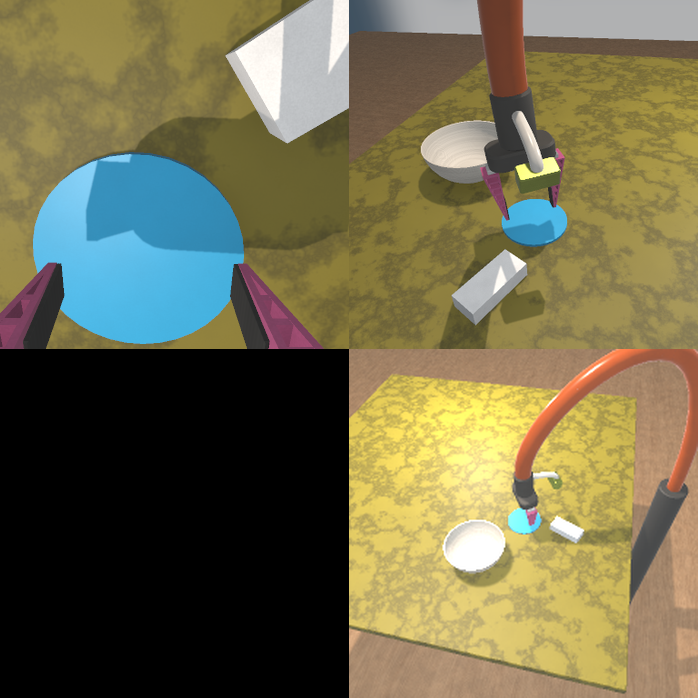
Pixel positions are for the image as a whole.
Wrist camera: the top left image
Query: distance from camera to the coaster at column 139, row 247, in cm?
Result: 15.1 cm
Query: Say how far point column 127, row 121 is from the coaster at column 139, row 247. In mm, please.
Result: 59 mm
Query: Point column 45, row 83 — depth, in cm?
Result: 13.2 cm
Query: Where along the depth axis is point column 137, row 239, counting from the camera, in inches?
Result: 5.9 in
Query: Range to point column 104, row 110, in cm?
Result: 13.6 cm
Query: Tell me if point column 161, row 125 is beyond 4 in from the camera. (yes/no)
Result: yes
